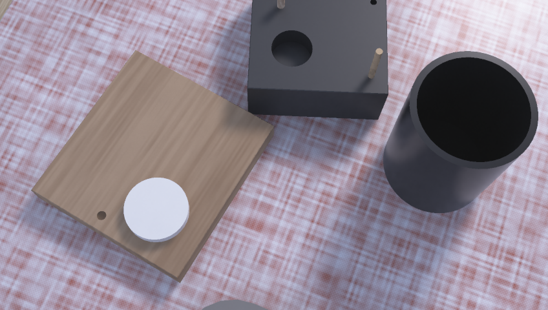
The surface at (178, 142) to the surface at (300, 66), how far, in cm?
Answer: 10 centimeters
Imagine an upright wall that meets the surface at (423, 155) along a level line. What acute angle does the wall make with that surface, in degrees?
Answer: 0 degrees
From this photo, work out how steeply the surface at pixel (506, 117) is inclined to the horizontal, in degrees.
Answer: 90 degrees
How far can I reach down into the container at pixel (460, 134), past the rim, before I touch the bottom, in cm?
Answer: 9 centimeters
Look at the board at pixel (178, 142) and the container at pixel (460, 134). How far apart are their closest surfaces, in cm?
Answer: 8 centimeters
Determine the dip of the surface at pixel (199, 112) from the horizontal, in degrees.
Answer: 0 degrees
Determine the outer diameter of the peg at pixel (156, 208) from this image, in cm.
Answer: 4 centimeters
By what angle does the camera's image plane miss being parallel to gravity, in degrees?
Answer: 70 degrees
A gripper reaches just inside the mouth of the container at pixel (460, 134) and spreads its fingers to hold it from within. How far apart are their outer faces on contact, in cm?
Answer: 7 centimeters
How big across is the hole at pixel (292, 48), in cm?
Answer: 3 centimeters
